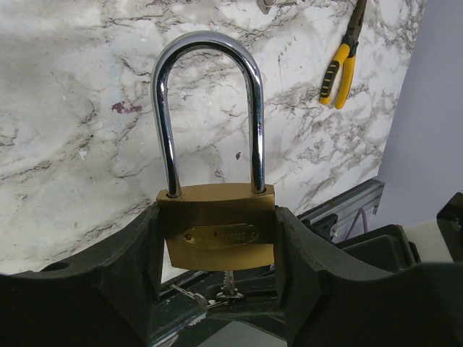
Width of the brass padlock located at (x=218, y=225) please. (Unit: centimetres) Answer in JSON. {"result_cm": 5}
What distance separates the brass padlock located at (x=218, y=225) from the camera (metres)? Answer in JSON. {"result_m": 0.14}
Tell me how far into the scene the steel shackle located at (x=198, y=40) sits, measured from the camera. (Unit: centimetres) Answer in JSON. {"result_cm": 11}
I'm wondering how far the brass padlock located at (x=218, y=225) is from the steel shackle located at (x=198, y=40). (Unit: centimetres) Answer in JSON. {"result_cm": 8}
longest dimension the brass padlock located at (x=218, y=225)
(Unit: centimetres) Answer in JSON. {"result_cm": 11}
